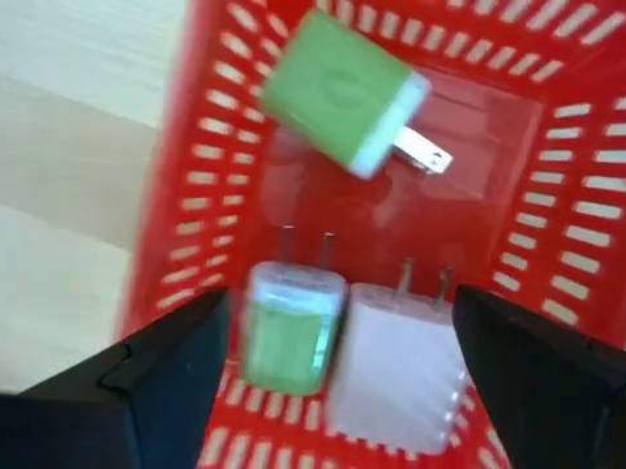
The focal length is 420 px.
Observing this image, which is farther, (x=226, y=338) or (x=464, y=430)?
(x=464, y=430)

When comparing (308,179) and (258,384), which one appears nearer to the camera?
(258,384)

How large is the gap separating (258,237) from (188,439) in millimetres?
83

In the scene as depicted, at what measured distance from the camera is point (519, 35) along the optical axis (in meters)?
0.115

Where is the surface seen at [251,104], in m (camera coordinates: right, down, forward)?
(-0.018, -0.038, 0.124)

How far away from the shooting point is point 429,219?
0.150 meters

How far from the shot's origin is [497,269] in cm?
14.7

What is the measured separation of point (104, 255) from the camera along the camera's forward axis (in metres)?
0.161

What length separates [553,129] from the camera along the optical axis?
135 mm

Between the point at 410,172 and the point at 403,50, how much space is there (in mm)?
40

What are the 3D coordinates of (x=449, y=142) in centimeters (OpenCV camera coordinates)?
(4.7, -3.1, 14.5)

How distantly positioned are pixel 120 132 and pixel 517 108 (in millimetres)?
139

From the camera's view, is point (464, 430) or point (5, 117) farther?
point (5, 117)

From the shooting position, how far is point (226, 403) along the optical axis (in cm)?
13.8

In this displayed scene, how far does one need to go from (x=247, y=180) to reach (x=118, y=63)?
0.065 meters

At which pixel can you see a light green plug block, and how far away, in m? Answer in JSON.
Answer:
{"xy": [341, 90], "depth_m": 0.110}

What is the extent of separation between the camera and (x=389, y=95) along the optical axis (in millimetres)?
109

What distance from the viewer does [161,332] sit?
0.077 meters
